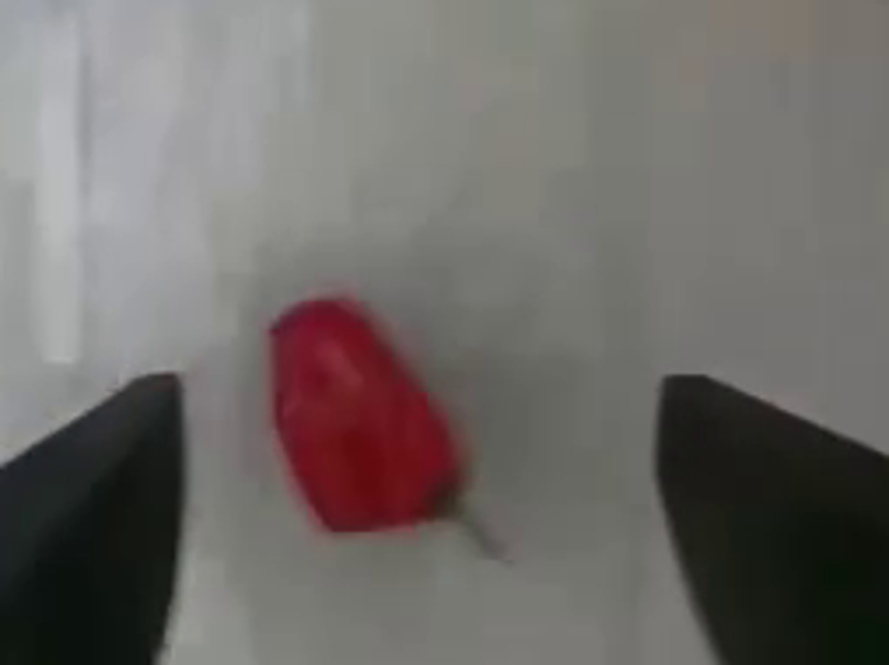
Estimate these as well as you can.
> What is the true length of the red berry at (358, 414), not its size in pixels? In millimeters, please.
36 millimeters
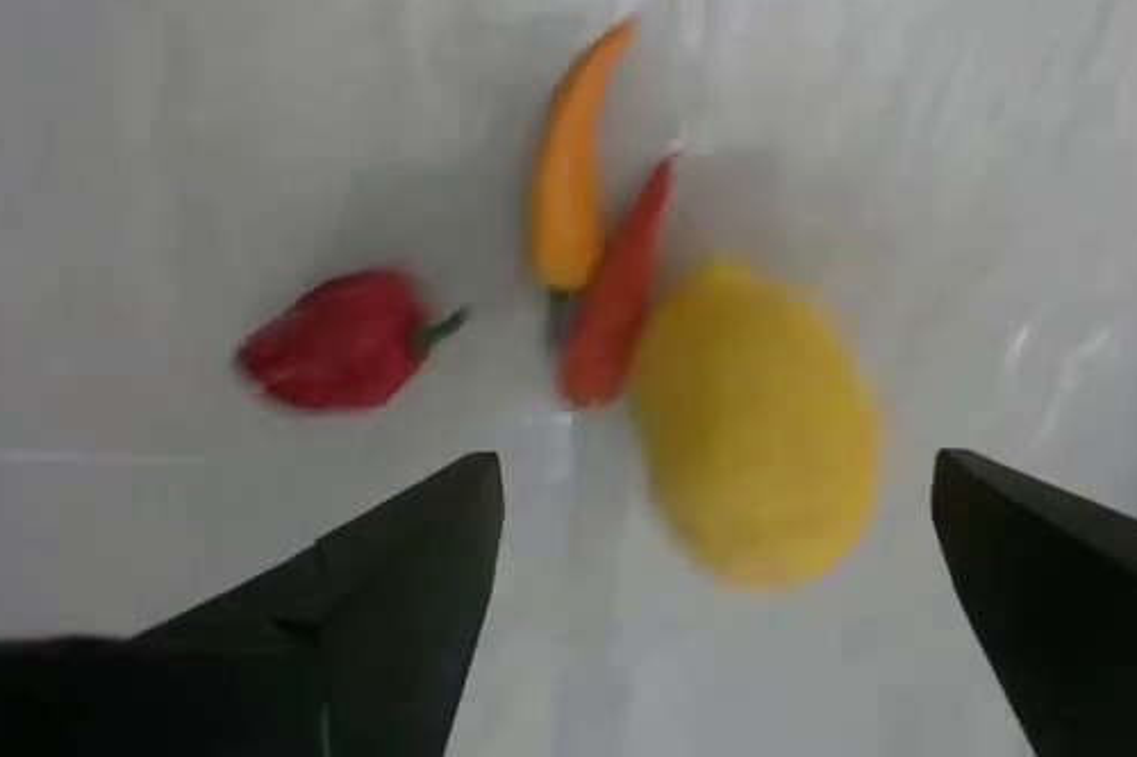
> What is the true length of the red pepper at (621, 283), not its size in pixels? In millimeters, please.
58 millimeters
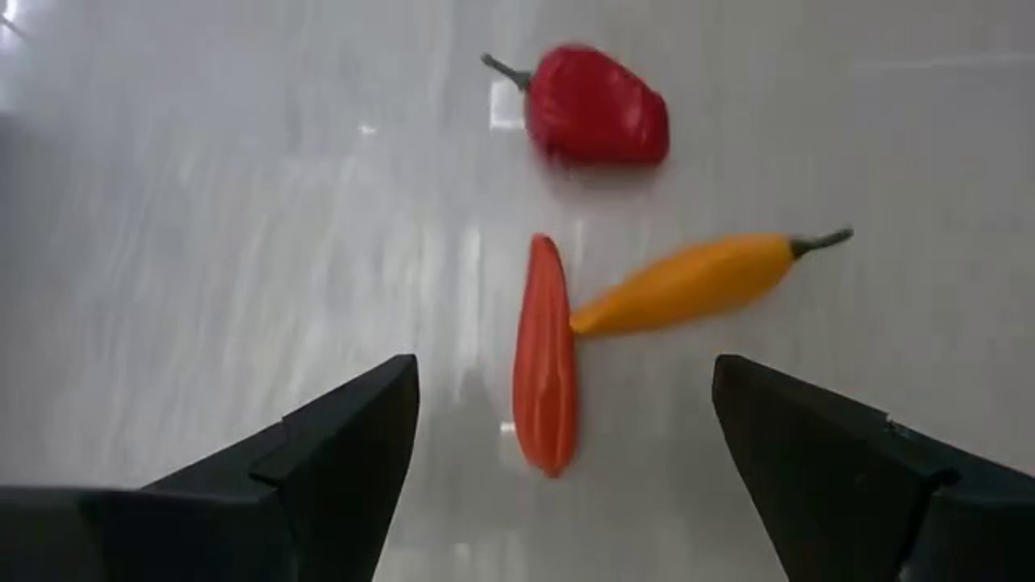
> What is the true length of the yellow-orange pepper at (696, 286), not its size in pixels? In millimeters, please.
57 millimeters
